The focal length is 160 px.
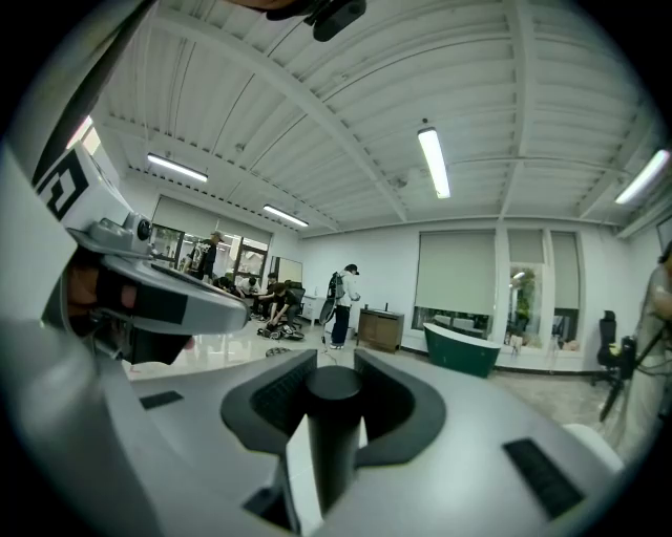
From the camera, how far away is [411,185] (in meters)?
2.298

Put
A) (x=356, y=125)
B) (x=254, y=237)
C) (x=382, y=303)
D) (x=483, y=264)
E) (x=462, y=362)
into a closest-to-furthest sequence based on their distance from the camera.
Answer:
1. (x=356, y=125)
2. (x=462, y=362)
3. (x=483, y=264)
4. (x=382, y=303)
5. (x=254, y=237)

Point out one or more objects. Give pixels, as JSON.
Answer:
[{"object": "handle", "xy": [334, 441]}]

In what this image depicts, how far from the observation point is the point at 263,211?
160.81 inches

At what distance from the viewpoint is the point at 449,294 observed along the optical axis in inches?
104.78

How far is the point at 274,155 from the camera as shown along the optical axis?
2033mm

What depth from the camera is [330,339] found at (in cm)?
306.5

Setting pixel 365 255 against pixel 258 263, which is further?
pixel 258 263

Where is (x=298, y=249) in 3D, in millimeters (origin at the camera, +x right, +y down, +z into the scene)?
(-1287, -742, 5227)

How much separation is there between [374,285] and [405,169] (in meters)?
2.450

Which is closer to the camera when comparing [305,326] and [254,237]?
[305,326]

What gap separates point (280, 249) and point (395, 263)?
3440 millimetres

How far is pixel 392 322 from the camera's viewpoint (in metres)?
2.647

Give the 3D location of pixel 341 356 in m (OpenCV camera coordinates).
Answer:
(0.077, 1.367, 2.372)

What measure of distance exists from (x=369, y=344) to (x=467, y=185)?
332.0cm

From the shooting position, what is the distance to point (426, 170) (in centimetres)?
170.3

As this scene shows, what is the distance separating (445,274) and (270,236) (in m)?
4.874

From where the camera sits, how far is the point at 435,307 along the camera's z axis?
2.790 metres
